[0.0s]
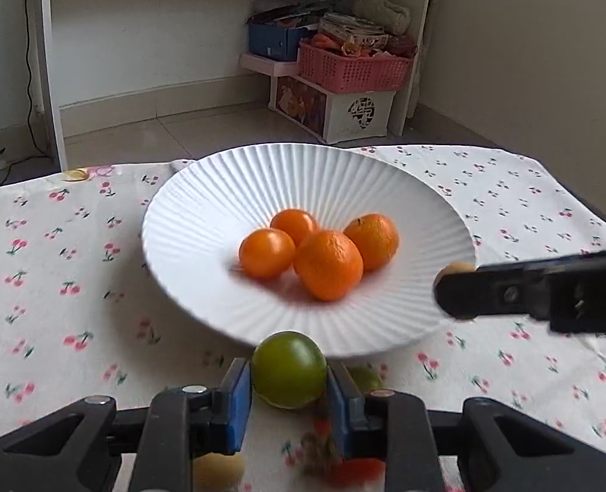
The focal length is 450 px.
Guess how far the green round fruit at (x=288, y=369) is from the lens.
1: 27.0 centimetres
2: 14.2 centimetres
2
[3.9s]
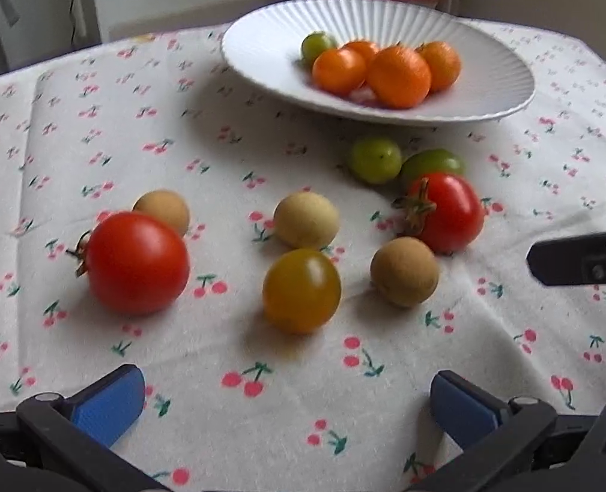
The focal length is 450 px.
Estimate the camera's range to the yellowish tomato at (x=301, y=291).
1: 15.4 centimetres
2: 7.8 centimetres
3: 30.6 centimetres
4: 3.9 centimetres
1
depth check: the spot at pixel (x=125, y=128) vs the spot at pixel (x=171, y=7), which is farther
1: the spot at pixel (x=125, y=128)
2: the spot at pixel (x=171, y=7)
2
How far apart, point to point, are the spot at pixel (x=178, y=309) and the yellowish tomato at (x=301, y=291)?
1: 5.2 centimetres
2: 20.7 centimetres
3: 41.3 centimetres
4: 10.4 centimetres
1
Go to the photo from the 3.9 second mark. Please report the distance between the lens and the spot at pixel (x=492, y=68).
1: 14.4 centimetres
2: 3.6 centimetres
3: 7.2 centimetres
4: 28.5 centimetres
4
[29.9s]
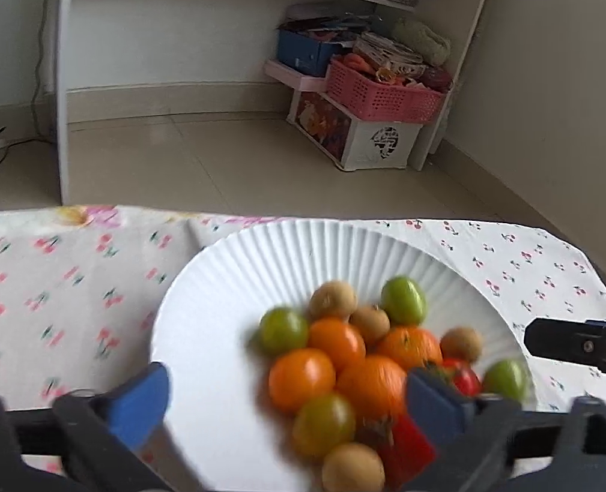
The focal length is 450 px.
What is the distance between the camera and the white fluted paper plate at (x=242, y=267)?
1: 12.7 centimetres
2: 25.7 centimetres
2
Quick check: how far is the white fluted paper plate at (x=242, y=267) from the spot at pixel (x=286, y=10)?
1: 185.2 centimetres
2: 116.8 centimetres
2
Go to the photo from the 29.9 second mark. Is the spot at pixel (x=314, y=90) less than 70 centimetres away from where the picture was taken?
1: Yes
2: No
2
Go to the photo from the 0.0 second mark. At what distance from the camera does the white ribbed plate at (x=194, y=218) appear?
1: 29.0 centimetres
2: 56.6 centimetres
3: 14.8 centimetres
1
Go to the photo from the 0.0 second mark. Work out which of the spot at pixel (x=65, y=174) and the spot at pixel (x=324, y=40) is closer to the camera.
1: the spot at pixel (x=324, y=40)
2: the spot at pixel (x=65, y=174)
2
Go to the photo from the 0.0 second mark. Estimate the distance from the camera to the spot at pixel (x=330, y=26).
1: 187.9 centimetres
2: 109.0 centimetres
2
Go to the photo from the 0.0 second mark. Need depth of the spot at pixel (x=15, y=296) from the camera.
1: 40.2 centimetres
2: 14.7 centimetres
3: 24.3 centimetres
3
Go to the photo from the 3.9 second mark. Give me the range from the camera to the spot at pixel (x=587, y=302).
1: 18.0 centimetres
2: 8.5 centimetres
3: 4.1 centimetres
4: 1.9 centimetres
1
